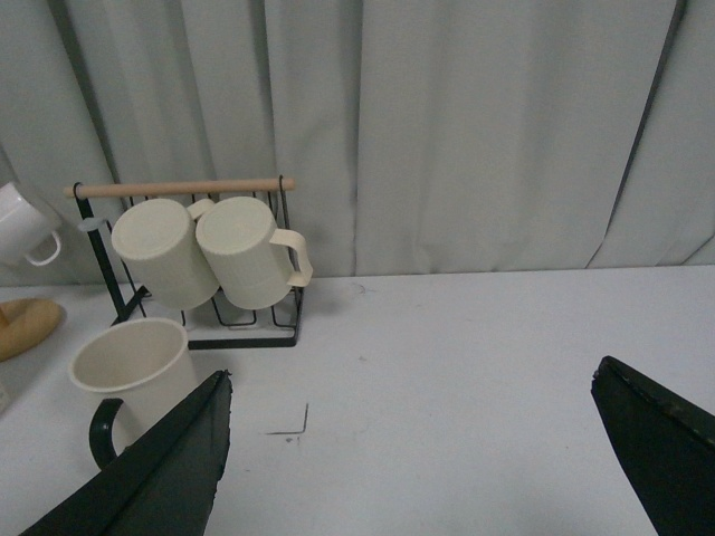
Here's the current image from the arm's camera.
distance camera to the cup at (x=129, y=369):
414 mm
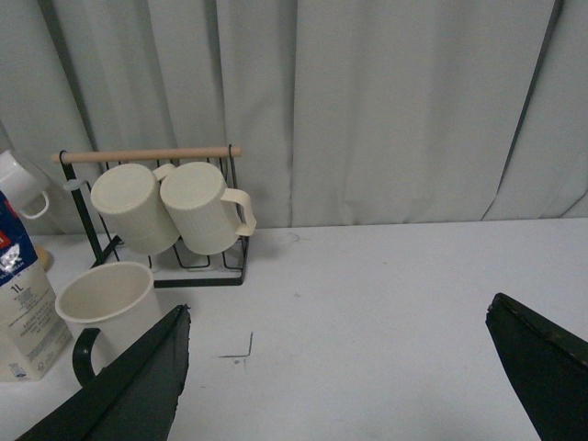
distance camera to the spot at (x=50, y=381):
382 mm
